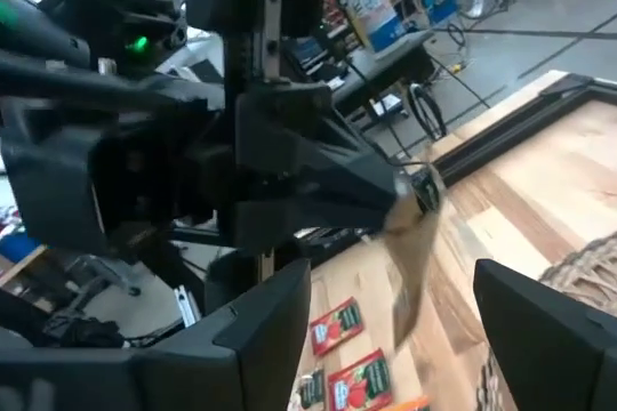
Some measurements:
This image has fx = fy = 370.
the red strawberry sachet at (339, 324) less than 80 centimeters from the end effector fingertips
Yes.
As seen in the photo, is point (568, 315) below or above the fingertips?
Below.
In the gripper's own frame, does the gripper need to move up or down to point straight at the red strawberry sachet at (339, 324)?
Down.
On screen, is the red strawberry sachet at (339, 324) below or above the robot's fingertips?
Below.
